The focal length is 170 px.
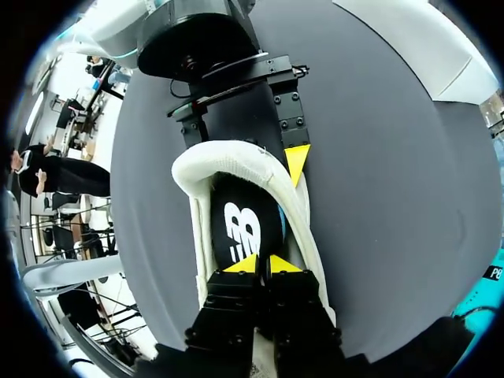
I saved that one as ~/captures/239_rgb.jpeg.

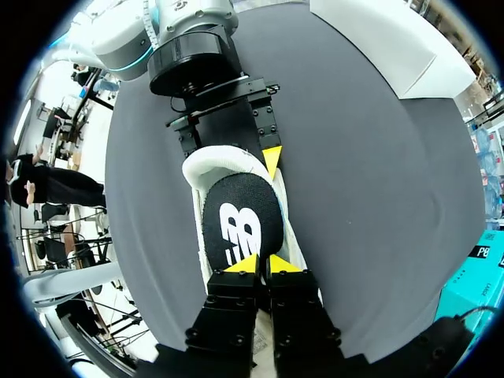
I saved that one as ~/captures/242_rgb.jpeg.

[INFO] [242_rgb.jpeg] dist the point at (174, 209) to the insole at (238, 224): 17.0 centimeters.
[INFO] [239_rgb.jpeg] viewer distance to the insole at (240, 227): 10.9 centimeters.
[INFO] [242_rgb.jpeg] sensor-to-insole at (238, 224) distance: 11.4 centimeters.
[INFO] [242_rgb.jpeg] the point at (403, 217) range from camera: 17.8 centimeters.
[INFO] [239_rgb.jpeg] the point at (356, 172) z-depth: 15.7 centimeters.
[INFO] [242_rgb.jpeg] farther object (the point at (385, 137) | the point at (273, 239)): The point at (385, 137).
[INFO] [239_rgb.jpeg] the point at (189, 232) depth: 20.1 centimeters.
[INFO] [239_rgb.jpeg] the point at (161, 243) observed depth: 21.4 centimeters.
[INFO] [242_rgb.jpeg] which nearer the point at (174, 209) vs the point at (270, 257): The point at (270, 257).
